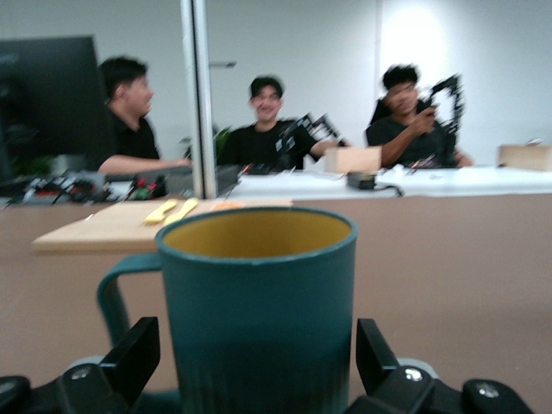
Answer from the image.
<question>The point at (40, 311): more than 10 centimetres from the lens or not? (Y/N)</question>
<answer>Y.</answer>
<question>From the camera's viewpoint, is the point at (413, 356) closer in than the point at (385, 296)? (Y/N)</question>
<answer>Y.</answer>
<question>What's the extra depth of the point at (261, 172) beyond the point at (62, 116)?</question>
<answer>29.9 centimetres.</answer>
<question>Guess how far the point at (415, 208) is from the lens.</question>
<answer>61.9 centimetres.</answer>
